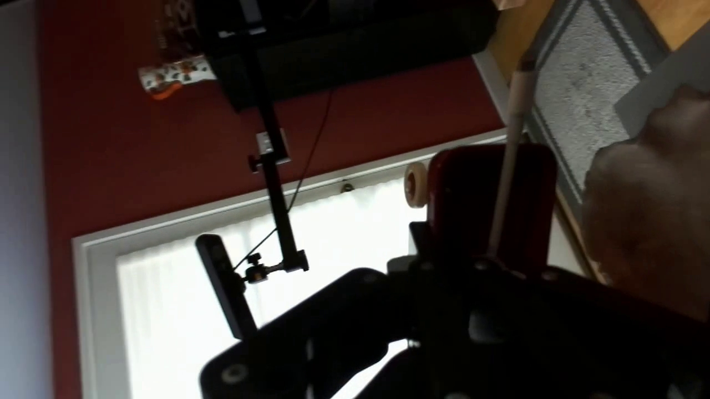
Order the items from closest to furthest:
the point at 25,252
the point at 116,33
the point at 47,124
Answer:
the point at 25,252 → the point at 47,124 → the point at 116,33

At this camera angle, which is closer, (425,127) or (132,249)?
(132,249)

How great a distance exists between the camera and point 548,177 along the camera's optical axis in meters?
0.15

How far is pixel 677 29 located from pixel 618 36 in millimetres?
223

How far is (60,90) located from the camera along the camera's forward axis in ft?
6.64

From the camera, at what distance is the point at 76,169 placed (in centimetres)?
190.7

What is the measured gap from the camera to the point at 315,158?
6.749 feet

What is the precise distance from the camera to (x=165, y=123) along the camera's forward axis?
1997 mm

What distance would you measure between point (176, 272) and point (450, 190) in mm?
1864

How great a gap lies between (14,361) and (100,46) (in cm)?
152.4

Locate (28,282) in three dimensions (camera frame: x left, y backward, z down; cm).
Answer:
(132.2, -163.6, 32.6)

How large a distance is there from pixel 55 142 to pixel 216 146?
2.467ft

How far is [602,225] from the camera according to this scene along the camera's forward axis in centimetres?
35.6

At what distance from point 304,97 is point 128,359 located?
1456mm

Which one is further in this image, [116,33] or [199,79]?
[116,33]

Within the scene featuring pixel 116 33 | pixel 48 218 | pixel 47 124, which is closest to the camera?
pixel 48 218

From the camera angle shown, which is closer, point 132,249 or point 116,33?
point 132,249

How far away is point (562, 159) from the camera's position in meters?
1.86

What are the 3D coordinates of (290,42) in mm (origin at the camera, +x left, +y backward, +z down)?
(298, -1808, -707)

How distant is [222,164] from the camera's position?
76.76 inches

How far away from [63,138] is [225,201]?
2.808 feet

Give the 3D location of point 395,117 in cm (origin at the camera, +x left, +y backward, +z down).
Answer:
(-19.9, -213.9, -44.5)

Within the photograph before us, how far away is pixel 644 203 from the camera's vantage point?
0.33m
